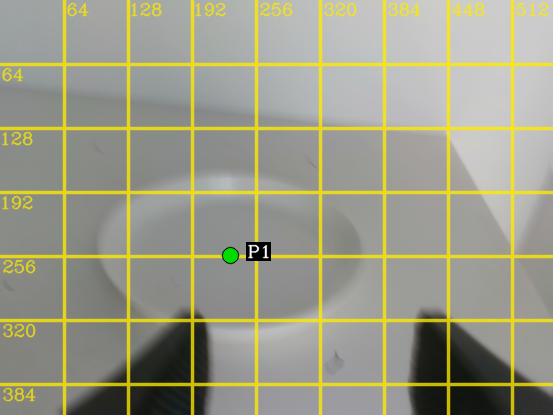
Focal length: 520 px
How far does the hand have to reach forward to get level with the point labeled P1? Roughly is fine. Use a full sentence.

The gripper's remaining advance to be level with the point labeled P1 is 0.25 m.

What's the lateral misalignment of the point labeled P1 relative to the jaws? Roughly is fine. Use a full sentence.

To be in line with the point labeled P1, the fingertips should slide 0.05 m left.

